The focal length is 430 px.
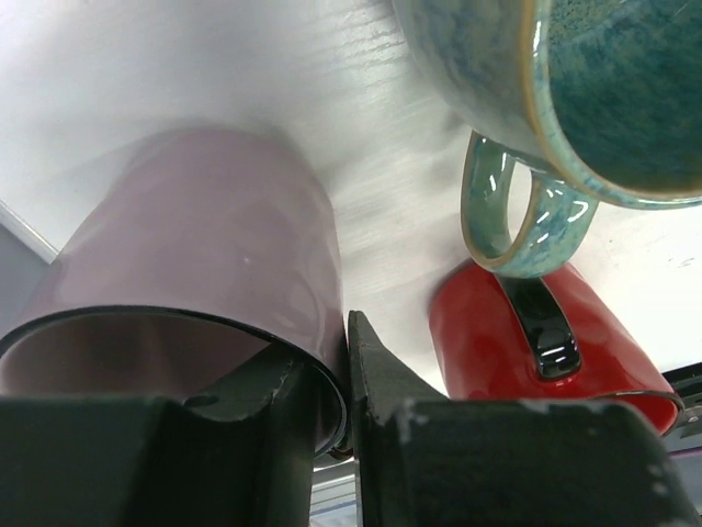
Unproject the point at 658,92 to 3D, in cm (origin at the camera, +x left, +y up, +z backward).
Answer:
(-8.8, 5.0, -12.0)

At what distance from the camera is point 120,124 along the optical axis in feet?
0.483

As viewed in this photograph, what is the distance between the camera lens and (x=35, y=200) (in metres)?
0.162

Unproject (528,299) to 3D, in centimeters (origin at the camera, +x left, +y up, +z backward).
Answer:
(-6.2, -1.1, -14.8)

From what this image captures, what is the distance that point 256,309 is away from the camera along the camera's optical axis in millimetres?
97

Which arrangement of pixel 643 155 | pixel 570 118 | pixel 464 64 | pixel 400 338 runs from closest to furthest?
pixel 464 64 → pixel 643 155 → pixel 570 118 → pixel 400 338

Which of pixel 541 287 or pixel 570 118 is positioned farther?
pixel 541 287

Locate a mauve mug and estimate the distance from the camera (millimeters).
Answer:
(208,242), 104 millimeters

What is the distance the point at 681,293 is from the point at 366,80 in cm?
24.5

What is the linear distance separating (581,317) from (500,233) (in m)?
0.071

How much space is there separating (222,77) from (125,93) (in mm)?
32

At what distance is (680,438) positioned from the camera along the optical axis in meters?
0.432

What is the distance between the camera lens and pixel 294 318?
4.06 inches

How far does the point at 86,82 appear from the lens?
136mm

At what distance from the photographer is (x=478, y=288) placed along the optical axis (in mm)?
203

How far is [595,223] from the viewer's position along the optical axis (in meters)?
0.212

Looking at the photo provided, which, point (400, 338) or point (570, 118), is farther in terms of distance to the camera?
point (400, 338)

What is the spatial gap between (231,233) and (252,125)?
6.1 centimetres
